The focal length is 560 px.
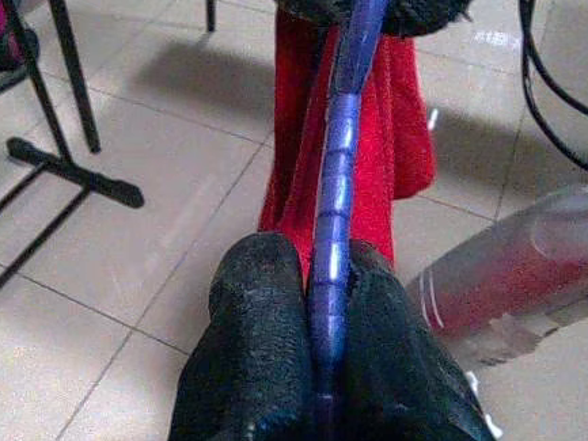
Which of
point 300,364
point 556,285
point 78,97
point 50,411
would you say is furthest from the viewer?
point 78,97

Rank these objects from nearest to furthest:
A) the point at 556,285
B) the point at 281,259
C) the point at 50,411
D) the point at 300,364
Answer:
the point at 300,364, the point at 281,259, the point at 556,285, the point at 50,411

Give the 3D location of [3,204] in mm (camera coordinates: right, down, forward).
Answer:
(-615, -34, 1132)

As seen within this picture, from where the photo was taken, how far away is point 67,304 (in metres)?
0.992

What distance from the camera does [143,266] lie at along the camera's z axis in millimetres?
1067

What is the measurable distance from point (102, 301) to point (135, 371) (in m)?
0.156

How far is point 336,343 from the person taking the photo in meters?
0.068

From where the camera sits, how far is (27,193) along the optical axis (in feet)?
3.798

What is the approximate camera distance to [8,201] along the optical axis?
1.137m

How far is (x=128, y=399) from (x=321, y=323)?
921 millimetres

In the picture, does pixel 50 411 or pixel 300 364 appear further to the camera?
pixel 50 411

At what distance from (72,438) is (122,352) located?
0.158m

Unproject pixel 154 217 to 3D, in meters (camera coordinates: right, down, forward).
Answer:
(-0.294, -0.005, 1.146)

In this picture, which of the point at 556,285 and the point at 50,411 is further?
the point at 50,411

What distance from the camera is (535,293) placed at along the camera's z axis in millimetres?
385

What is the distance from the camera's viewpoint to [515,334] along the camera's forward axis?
42.2 cm

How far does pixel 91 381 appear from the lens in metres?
0.911

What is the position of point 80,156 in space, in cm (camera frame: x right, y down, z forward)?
(-49.4, -14.8, 125.1)

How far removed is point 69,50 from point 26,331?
0.539 m

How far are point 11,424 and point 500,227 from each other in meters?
0.811

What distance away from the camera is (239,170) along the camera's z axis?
1247 millimetres

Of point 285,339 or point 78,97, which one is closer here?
point 285,339

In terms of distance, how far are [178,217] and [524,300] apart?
85.8 cm
